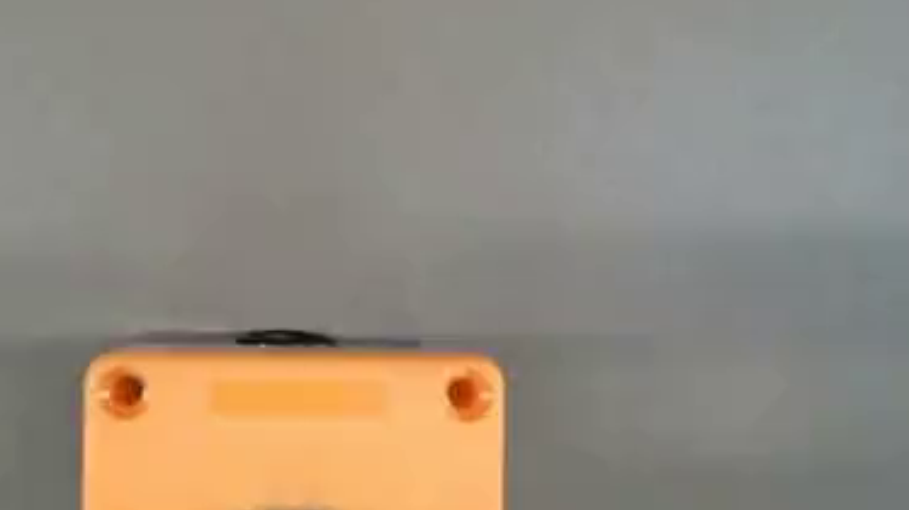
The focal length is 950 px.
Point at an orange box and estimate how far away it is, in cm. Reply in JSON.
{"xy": [205, 438], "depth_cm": 17.1}
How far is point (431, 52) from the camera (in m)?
0.225
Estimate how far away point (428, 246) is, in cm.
22.7
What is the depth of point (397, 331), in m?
0.227
